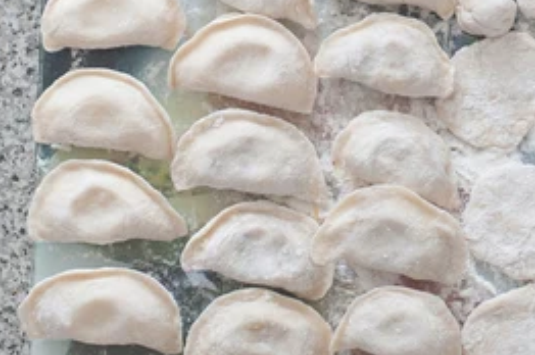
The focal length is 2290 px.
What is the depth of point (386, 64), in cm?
137.9
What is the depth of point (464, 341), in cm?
137.4
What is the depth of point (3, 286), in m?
1.407
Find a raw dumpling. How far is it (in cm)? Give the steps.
Location: (103, 309)
Edges: (21, 302), (178, 317)
Size in the image = √((178 - 21)² + (317 - 302)²) = 158 px
Physical size ≈ 9.5 cm
Depth = focal length × physical size / size in the image = 2290 × 9.5 / 158 = 137.7 cm
